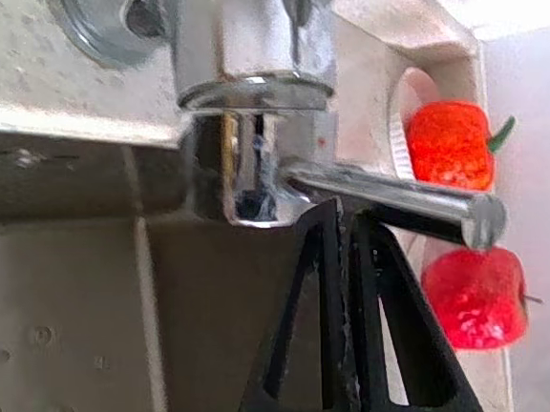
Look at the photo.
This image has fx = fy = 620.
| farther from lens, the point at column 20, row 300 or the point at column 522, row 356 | The point at column 522, row 356 |
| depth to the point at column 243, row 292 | 49.6 centimeters |
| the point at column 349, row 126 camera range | 41.6 centimeters |
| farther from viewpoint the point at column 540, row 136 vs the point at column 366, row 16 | The point at column 540, row 136 |
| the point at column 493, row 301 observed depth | 44.8 centimeters |
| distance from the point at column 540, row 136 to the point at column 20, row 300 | 42.6 centimeters |
